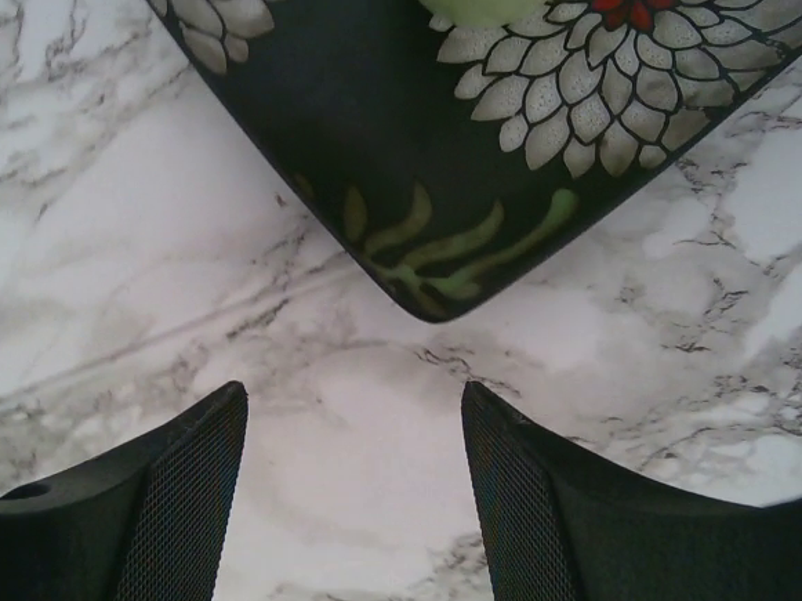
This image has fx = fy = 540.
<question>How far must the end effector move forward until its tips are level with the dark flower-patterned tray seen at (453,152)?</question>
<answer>9.3 cm</answer>
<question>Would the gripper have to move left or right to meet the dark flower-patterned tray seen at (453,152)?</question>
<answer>right</answer>
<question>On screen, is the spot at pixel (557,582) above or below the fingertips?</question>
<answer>below</answer>
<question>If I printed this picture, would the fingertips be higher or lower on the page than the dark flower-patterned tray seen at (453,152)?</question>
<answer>lower</answer>
